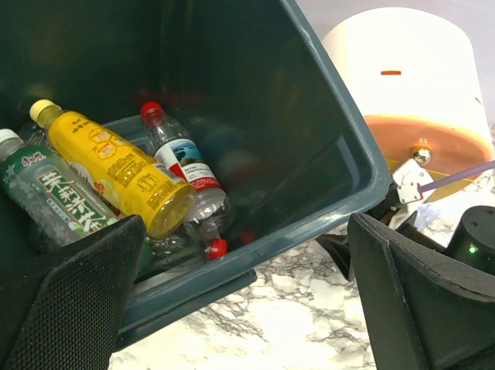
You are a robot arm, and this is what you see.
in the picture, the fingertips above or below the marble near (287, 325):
Above.
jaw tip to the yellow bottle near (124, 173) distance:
24.6 cm.
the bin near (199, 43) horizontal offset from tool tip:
Left: 5.5 cm.
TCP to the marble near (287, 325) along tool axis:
7.8 cm.
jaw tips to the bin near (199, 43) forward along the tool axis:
26.2 cm.
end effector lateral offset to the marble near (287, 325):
Right: 4.2 cm.
